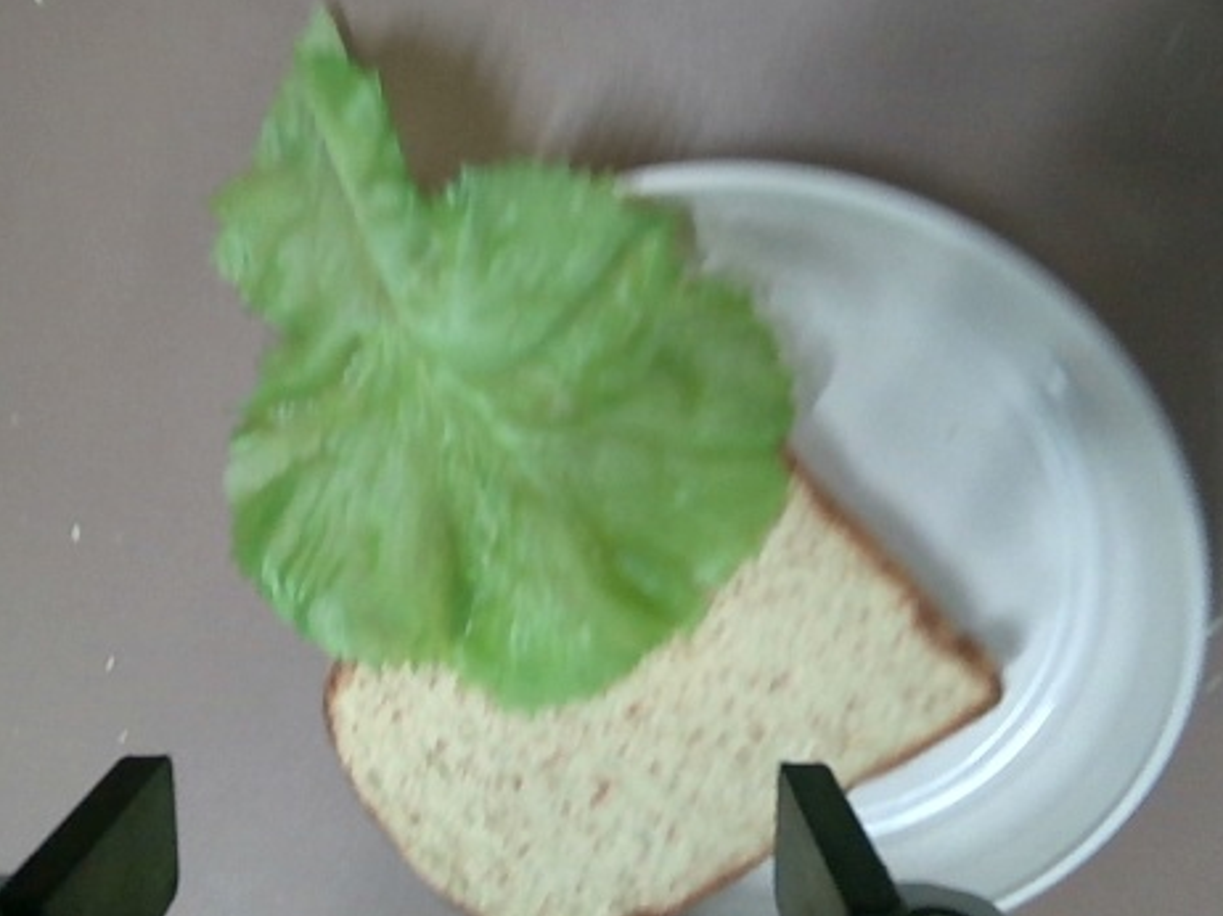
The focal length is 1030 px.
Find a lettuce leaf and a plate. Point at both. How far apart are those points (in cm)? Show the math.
Lettuce leaf: at (504, 472), depth ≈ 23.0 cm
Plate: at (986, 427), depth ≈ 22.5 cm
Difference in the image plane ≈ 10.7 cm
Depth difference = 23.0 - 22.5 = 0.5 cm
Total distance = √(difference in the image plane² + depth difference²) = √(10.7² + 0.5²) = 10.7 cm
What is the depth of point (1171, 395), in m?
0.220
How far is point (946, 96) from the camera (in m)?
0.215
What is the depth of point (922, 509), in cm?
23.7
